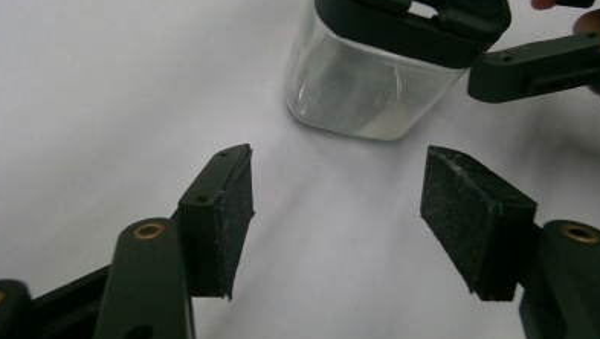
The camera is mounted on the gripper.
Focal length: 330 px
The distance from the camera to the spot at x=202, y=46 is 190 mm.
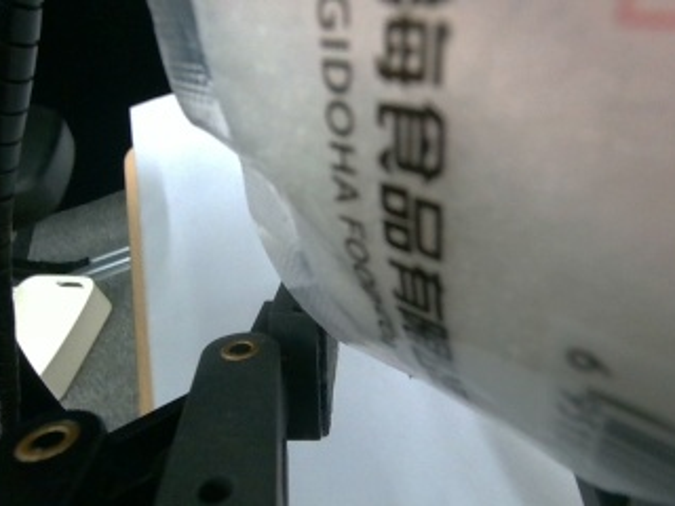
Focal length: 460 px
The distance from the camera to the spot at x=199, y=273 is 235 mm.
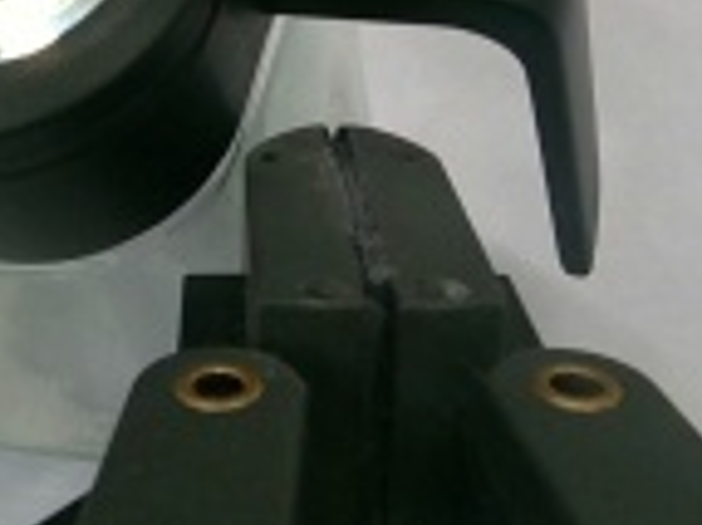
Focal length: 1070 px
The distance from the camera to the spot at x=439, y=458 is 80 mm.
